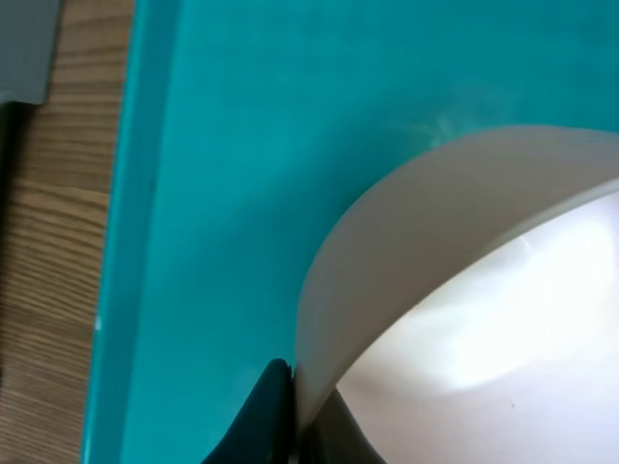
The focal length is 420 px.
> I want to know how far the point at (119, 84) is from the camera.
The point at (119, 84) sits about 212 millimeters away.
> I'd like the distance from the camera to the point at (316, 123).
Roughly 199 millimeters.
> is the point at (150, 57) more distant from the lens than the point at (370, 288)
yes
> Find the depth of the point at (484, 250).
Looks like 62 millimeters.
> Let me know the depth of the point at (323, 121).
Close to 198 millimeters.
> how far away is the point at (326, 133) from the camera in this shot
Its depth is about 199 millimeters.
